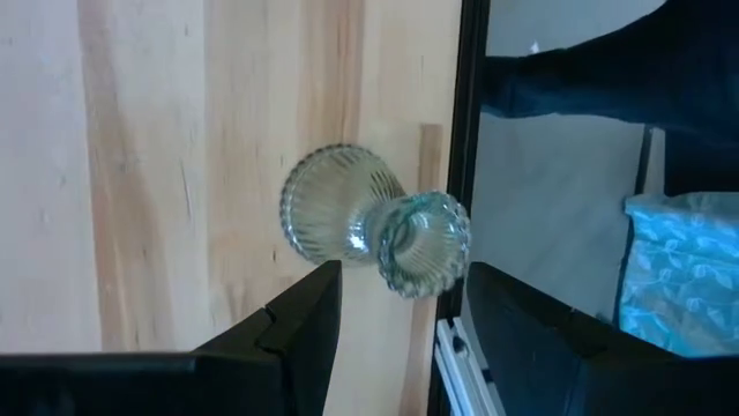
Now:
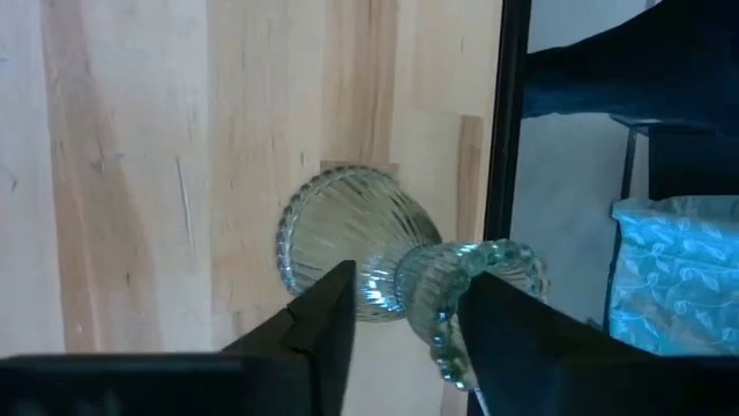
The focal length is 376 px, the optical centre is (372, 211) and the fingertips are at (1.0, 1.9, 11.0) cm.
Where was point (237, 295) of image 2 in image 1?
[228, 270]
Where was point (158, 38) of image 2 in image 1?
[167, 68]
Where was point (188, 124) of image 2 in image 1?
[190, 134]
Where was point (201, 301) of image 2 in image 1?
[200, 274]
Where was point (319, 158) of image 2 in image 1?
[296, 159]
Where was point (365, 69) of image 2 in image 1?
[334, 86]
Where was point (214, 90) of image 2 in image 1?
[210, 107]
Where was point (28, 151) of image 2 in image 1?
[72, 156]
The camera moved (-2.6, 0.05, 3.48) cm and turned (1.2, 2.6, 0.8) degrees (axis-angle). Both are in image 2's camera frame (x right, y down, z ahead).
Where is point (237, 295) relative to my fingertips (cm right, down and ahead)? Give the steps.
Same point in image 1: (228, 270)
Lens distortion: small
With the camera's turn undone = (228, 270) rotated by (-1.2, -2.6, -0.8) degrees = (208, 281)
Disparity in x = 208 − 237 = -29 px
Pixels from centre = 208 − 372 = -164 px
Depth = (focal length × move right − pixels from centre × move ahead) / disparity = (376 × (-2.6) − (-164) × 3.48) / (-29) = (-977.6 − (-570.72)) / (-29) = -406.88 / (-29) = 14.0 cm
Right of the camera = (x − centre x) × depth / focal length = (237 − 372) × 14.0 / 376 = -5.0 cm
Down from the camera = (y − centre y) × depth / focal length = (295 − 211) × 14.0 / 376 = 3.1 cm
Offset = (right, down, depth) − fingertips = (-5.0, 3.1, 14.0) − (1.0, 1.9, 11.0) = (-6.0, 1.2, 3.0) cm
Between the fingers? no
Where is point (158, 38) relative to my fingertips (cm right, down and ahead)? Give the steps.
Same point in image 1: (167, 68)
Lens distortion: small
With the camera's turn undone = (167, 68) rotated by (-1.2, -2.6, -0.8) degrees = (144, 76)
Disparity in y = 76 − 38 = 38 px
Pixels from centre = 76 − 211 = -135 px
Depth = (focal length × move down − pixels from centre × move ahead) / disparity = (376 × 0.05 − (-135) × 3.48) / 38 = (18.8 − (-469.8)) / 38 = 488.6 / 38 = 12.9 cm
Right of the camera = (x − centre x) × depth / focal length = (158 − 372) × 12.9 / 376 = -7.3 cm
Down from the camera = (y − centre y) × depth / focal length = (38 − 211) × 12.9 / 376 = -5.9 cm
Offset = (right, down, depth) − fingertips = (-7.3, -5.9, 12.9) − (1.0, 1.9, 11.0) = (-8.3, -7.8, 1.9) cm
Between the fingers? no
